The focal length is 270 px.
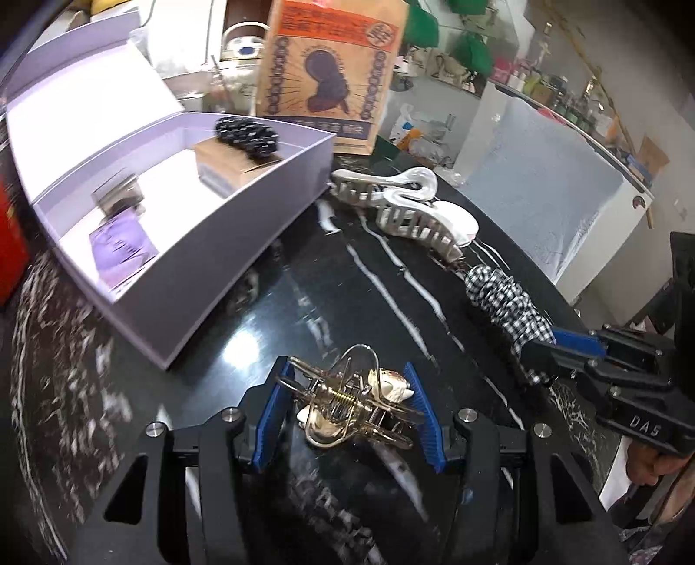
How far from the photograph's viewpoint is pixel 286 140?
23.1 centimetres

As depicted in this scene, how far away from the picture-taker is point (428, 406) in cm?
8.3

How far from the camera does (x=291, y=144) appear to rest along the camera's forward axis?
0.233m

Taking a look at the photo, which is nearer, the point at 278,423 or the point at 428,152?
the point at 278,423

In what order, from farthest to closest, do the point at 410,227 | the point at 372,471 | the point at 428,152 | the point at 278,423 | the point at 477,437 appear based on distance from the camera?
the point at 428,152, the point at 410,227, the point at 372,471, the point at 278,423, the point at 477,437

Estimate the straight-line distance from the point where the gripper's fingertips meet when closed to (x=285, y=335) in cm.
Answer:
4.0

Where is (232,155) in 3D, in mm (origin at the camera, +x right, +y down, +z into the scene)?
(-98, -118, 191)

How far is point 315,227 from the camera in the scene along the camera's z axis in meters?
0.212

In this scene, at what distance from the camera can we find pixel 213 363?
12.8cm

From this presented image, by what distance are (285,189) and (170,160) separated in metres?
0.216

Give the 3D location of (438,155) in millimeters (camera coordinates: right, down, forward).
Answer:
(642, -965, 1604)

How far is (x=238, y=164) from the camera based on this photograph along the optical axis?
0.598 ft

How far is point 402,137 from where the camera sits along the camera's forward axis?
5.788ft

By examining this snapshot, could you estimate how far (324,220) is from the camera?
22.0 cm

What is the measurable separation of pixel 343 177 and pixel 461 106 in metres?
2.148

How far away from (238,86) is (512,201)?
741 millimetres

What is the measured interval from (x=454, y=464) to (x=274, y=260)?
6.39 inches

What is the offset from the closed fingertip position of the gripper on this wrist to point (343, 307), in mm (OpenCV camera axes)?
(-2, -27, 37)

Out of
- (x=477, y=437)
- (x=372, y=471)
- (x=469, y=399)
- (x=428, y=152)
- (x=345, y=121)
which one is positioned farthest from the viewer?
(x=428, y=152)

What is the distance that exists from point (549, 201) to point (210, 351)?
84.1 cm

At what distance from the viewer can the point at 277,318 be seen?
0.506ft

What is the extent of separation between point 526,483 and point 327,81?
0.357 meters

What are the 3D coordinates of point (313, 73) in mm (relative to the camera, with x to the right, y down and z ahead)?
(-36, -247, 221)

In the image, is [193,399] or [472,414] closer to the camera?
[472,414]

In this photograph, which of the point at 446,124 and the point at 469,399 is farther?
the point at 446,124

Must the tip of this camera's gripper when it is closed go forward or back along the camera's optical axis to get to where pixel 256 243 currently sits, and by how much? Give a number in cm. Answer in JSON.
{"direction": "forward", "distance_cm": 4.0}

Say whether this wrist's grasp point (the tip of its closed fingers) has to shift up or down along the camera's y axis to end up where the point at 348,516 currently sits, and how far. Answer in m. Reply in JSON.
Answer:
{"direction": "down", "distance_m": 0.069}
